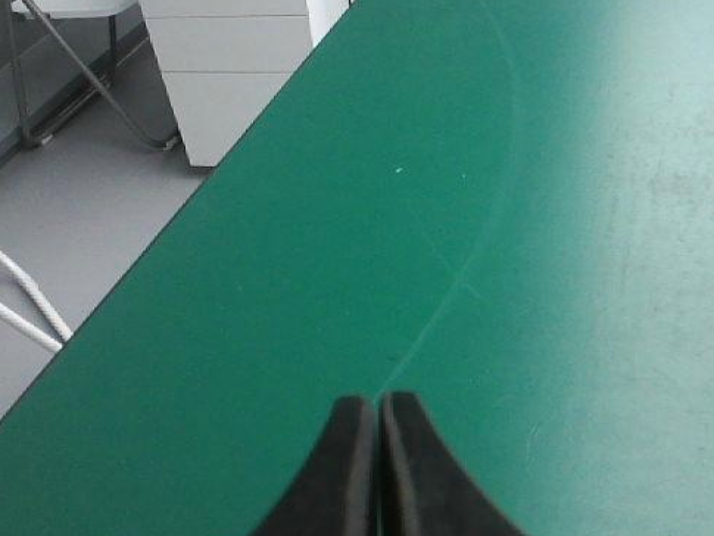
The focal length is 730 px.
Input: what depth is point (373, 358) at
Output: The photo places point (373, 358) at a depth of 35.9 cm.
Input: Is point (449, 287) farther from the camera than point (130, 198)?
Output: No
Input: what is distance of point (198, 127) to the camera
Output: From the lens, point (198, 127) is about 190.1 cm away.
Input: What's the depth to point (93, 111)?
Output: The estimated depth of point (93, 111) from the camera is 236.5 cm.
